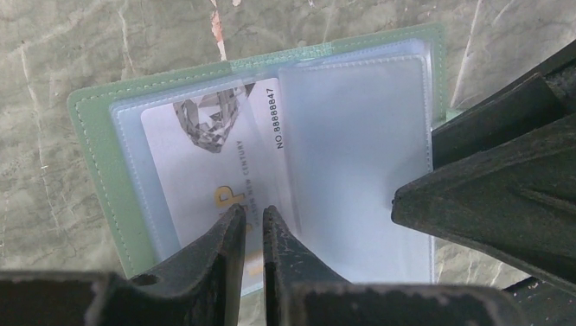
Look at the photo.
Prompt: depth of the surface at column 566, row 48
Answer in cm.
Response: Its depth is about 12.5 centimeters.

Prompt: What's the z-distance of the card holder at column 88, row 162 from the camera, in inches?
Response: Estimated at 5.2 inches.

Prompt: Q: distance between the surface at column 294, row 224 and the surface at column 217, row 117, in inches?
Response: 2.3 inches

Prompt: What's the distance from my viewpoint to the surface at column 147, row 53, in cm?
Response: Estimated at 13.2 centimeters.

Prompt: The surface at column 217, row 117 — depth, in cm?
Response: It's about 14.4 centimeters away.

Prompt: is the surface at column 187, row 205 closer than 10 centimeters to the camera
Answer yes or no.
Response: No

